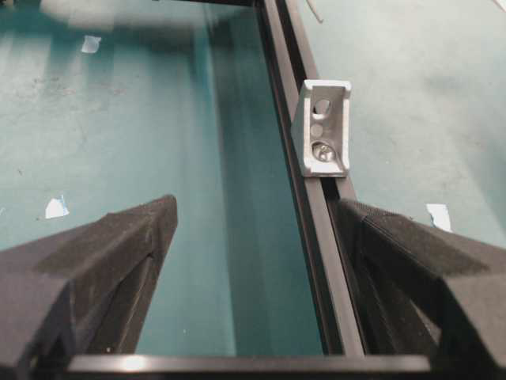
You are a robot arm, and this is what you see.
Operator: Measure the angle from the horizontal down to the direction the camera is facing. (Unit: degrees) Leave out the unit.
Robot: 48
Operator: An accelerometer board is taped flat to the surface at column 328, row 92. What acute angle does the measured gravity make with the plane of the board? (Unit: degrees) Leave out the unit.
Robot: 5
